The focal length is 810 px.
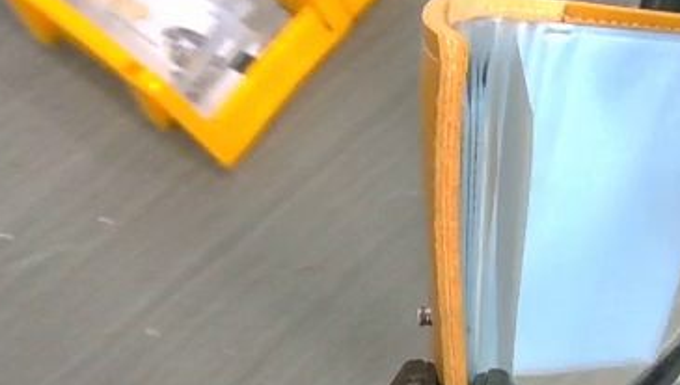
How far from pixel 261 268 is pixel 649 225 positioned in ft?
1.08

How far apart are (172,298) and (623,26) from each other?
36.7 centimetres

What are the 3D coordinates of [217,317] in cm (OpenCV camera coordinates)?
(-7.0, 7.3, 48.0)

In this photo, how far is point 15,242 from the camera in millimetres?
496

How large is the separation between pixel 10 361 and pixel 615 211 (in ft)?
1.30

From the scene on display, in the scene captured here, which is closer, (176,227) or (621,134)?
(621,134)

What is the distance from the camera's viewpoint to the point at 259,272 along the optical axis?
48.7 cm

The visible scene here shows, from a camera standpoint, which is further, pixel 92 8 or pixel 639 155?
pixel 92 8

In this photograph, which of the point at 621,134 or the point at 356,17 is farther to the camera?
the point at 356,17

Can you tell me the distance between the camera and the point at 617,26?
0.16 m

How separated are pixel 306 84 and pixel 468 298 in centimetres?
41.3

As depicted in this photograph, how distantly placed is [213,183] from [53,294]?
111 mm

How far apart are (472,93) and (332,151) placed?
0.39m

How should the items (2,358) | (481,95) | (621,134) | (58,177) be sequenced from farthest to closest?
1. (58,177)
2. (2,358)
3. (621,134)
4. (481,95)

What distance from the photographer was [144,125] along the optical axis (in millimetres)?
517

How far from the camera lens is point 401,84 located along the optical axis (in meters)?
0.52

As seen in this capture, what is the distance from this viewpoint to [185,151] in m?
0.51

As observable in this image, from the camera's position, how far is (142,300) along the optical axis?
0.48m

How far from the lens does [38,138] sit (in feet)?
1.69

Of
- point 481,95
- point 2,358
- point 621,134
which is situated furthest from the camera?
point 2,358

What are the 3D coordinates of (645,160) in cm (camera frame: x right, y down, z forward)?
(6.9, -0.7, 17.5)

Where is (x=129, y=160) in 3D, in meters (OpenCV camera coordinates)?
(-0.123, -0.017, 0.510)

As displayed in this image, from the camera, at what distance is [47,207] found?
0.50 metres
